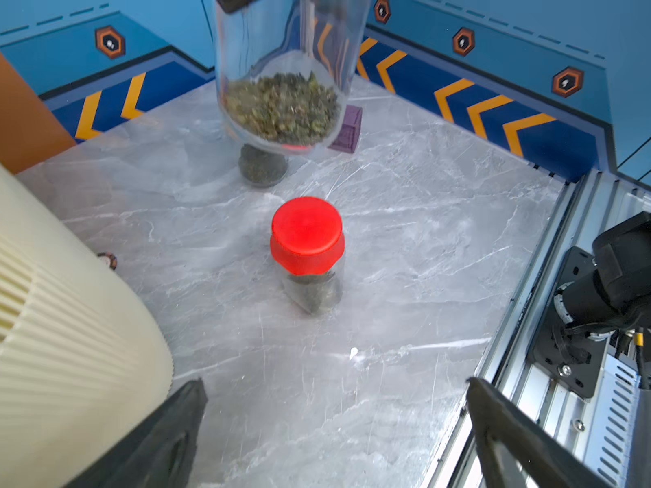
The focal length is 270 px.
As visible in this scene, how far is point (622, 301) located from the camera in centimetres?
26.4

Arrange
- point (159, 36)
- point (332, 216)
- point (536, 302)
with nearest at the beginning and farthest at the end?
point (332, 216) → point (536, 302) → point (159, 36)

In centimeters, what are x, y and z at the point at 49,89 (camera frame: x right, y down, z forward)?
(-43.7, -23.0, 45.0)

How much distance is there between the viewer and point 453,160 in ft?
1.623

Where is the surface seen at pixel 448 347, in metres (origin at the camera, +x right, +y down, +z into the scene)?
(0.150, 0.119, 0.328)

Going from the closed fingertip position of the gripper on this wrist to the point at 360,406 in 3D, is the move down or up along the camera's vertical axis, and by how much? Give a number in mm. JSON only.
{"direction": "down", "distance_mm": 117}

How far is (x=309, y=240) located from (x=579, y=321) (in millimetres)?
346

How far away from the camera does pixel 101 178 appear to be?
0.464 m

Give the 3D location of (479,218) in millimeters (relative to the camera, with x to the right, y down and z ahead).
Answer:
(248, -38, 427)

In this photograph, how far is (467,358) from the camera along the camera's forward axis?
1.057 feet

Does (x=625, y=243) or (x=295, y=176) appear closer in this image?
(x=625, y=243)

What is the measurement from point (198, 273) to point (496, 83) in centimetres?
61.4

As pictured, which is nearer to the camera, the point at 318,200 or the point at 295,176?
the point at 318,200

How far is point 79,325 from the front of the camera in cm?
17.1

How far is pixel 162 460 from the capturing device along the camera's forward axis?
0.077 metres

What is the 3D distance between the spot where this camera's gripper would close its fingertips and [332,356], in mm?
239

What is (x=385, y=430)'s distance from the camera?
28.6cm

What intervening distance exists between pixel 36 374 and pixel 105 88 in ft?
1.759

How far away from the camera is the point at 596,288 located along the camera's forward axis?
295 mm

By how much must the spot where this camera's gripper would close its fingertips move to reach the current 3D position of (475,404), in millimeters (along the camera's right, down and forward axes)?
(45, 1, -7)

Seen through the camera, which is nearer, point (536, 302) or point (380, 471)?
point (380, 471)

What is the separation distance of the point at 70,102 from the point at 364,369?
619 millimetres

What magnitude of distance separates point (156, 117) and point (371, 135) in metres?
0.421

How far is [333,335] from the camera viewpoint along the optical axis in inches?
13.20

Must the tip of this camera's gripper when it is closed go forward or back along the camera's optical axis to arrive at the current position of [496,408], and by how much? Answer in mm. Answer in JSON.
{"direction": "back", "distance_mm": 19}

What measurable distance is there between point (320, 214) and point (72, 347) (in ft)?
0.612

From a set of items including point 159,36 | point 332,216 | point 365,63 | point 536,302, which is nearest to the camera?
point 332,216
